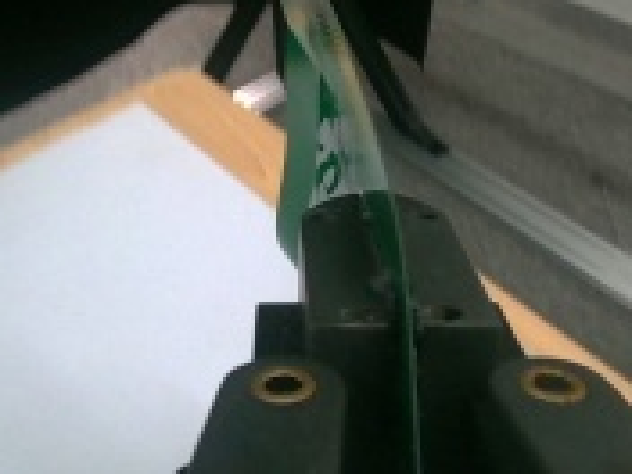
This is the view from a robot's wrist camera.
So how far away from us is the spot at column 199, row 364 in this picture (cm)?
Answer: about 39.8 centimetres
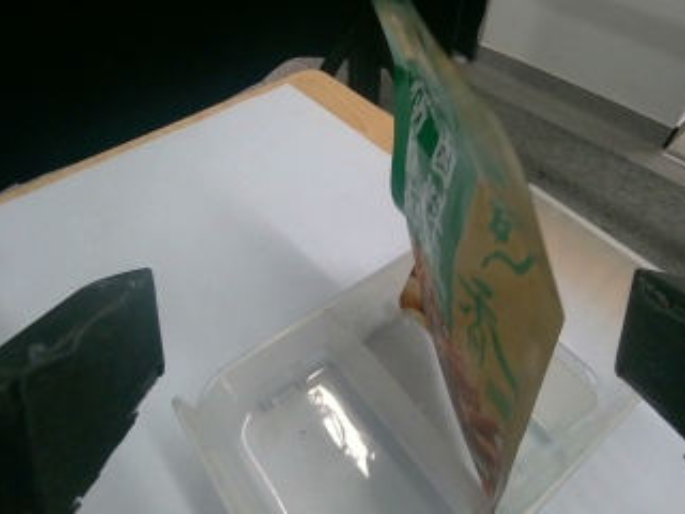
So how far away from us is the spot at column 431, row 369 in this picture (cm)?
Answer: about 30.6 centimetres
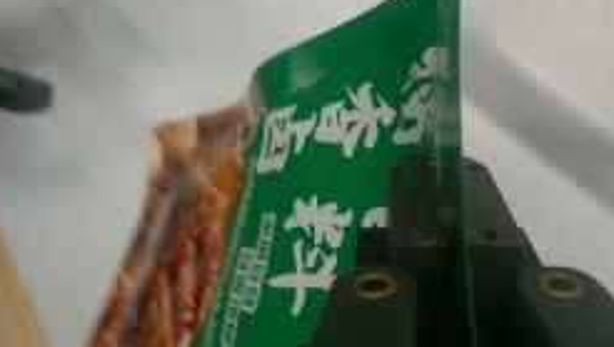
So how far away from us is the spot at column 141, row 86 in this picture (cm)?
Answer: about 30.8 centimetres
